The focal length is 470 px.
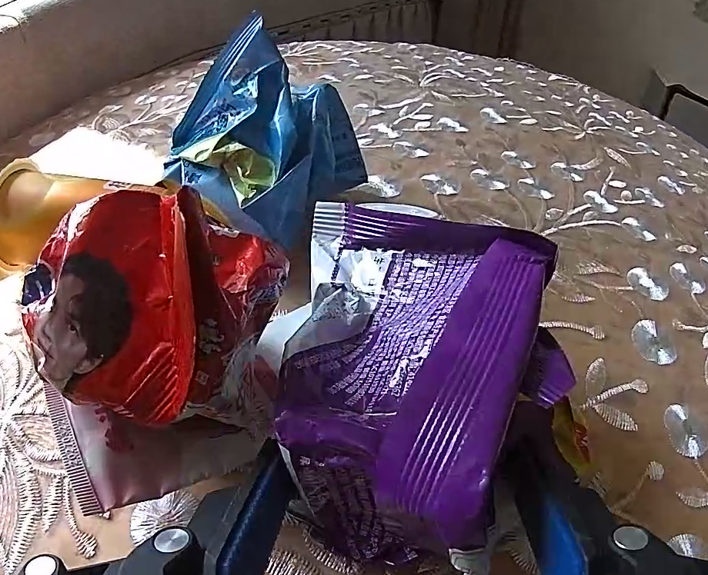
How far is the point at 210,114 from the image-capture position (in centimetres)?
19.5

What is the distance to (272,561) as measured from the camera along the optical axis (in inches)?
4.55

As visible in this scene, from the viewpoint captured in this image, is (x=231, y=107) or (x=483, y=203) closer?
(x=231, y=107)

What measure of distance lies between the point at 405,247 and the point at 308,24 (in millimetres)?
743

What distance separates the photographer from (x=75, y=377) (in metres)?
0.101

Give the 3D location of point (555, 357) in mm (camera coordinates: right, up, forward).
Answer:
(46, -16, 101)

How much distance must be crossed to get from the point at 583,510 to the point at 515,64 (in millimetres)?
537

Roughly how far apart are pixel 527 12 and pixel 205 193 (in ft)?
5.616

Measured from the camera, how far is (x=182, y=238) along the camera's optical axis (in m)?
0.105

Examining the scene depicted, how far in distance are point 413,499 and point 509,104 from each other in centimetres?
37.9

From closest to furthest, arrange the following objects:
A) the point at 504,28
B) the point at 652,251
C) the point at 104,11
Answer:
the point at 652,251
the point at 104,11
the point at 504,28

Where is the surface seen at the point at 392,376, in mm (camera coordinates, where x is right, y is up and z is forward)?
(8, -18, 97)

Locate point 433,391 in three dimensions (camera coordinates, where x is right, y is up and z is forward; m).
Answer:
(0.016, -0.020, 0.091)

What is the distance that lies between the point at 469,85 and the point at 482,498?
0.408 metres

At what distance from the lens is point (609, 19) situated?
51.19 inches

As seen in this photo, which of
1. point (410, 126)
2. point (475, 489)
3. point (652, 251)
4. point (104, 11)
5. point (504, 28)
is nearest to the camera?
point (475, 489)

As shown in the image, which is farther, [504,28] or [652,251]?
[504,28]

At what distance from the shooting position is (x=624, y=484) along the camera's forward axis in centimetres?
13.0

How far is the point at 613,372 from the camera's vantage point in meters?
0.166

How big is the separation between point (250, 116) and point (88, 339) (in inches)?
4.38

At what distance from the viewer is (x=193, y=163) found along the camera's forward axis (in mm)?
188

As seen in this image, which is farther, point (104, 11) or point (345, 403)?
point (104, 11)

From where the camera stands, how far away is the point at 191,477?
12.5cm
